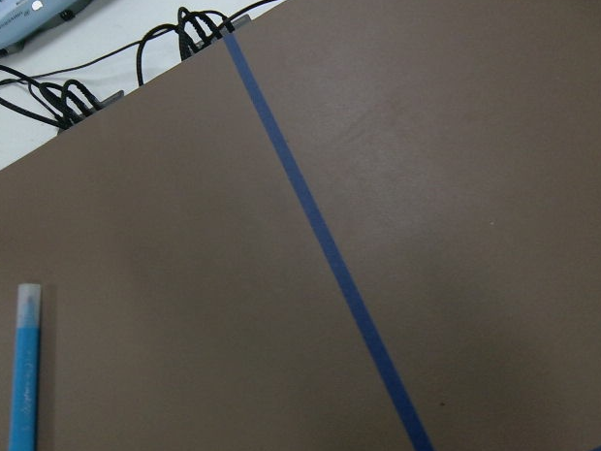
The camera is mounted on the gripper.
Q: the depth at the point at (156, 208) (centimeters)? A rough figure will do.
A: 36 centimeters
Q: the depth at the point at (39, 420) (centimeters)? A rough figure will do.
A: 33 centimeters
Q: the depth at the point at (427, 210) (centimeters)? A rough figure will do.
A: 30 centimeters
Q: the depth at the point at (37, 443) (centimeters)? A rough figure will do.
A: 32 centimeters
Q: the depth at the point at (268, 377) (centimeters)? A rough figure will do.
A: 30 centimeters
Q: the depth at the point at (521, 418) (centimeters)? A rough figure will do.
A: 25 centimeters
